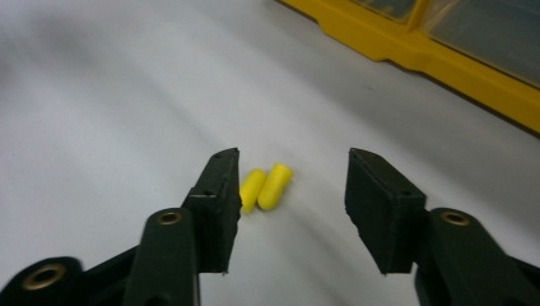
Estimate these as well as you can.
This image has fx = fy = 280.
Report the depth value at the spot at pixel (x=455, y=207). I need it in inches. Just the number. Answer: 5.6
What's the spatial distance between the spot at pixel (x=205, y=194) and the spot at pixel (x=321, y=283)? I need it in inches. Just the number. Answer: 3.4
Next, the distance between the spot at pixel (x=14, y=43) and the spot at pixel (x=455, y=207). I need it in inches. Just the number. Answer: 13.7
